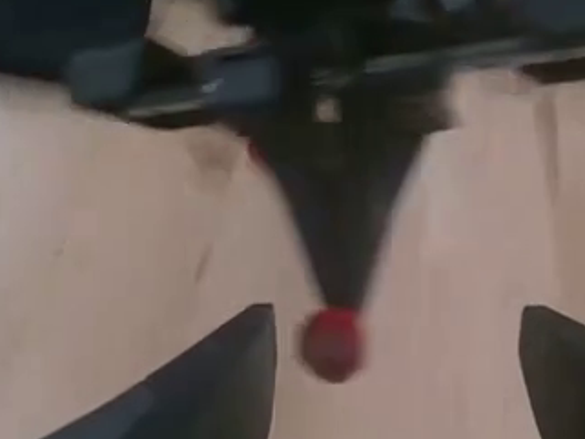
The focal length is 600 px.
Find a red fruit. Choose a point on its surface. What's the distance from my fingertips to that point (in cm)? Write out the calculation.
Where the fingertips would meet: at (389, 346), depth ~ 10.9 cm
Red fruit: at (330, 334), depth ~ 16.8 cm
Ahead = object depth - fingertip depth = 16.8 - 10.9 = 5.9 cm
Right of the fingertips ~ -1.1 cm
Down from the fingertips ~ 0.7 cm
Distance = sqrt(ahead**2 + right**2 + down**2) = sqrt(5.9**2 + (-1.1)**2 + 0.7**2) = 6.0 cm
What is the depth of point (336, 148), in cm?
18.4
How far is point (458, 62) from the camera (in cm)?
17.2
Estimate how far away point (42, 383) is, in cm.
31.5
